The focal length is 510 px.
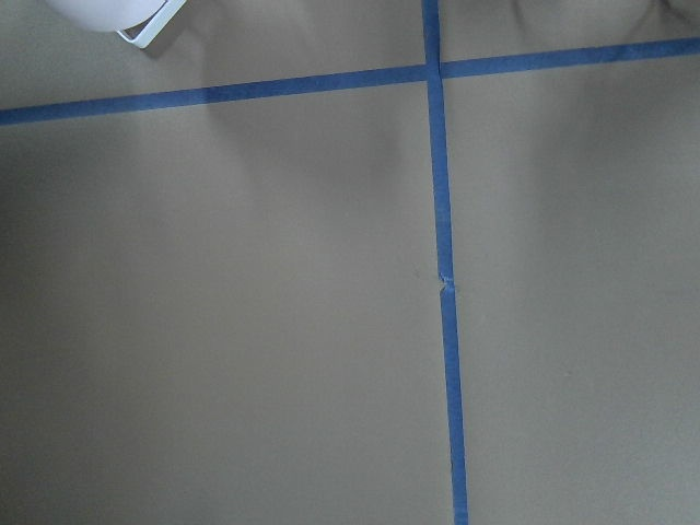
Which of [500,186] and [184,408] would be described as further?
[184,408]

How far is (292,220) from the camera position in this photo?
339 millimetres

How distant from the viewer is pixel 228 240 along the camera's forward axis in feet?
1.126

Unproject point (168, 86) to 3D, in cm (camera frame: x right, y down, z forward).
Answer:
(-11.8, -11.6, 33.0)

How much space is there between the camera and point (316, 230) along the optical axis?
0.339 m

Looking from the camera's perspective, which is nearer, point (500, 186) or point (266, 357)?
point (500, 186)

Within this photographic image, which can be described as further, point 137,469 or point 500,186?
point 137,469

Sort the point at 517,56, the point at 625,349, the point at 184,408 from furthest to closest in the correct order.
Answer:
the point at 184,408, the point at 625,349, the point at 517,56

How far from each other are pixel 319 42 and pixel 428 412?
0.256m

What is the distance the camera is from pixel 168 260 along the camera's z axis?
0.348 meters

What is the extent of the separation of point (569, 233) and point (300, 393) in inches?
8.28

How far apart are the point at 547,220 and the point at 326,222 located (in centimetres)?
14.3

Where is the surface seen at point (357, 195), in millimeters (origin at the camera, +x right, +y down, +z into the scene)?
(4, -46, 333)

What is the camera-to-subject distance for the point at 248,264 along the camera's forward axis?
0.345 meters

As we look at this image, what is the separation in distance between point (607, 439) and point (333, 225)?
23.9cm

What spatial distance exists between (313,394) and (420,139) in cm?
18.8

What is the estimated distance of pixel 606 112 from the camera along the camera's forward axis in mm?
316

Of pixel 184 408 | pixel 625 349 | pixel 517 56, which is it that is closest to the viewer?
pixel 517 56

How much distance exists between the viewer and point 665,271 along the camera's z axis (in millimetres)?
329

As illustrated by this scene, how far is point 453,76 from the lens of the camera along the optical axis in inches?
12.51

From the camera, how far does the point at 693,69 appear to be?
0.309 meters

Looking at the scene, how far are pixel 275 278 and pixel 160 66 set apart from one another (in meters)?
0.156

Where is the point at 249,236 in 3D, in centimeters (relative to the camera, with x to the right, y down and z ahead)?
(-6.8, -1.9, 34.2)
